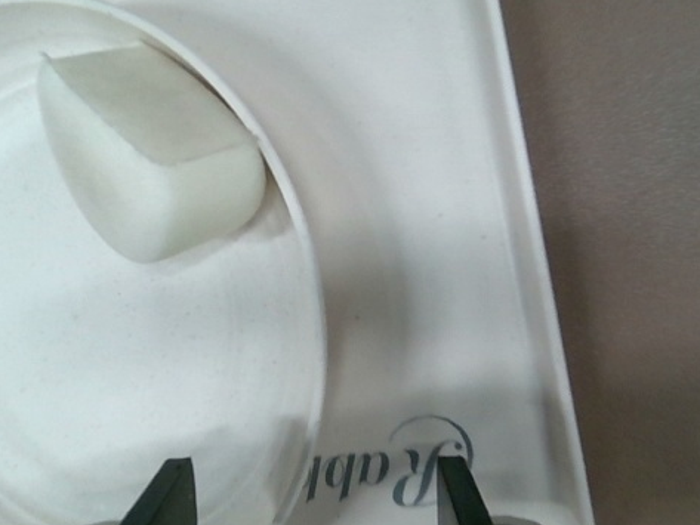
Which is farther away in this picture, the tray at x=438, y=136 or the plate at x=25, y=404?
The plate.

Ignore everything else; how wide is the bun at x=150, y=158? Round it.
0.05 metres.

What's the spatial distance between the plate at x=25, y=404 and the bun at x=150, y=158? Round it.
0.13 metres.

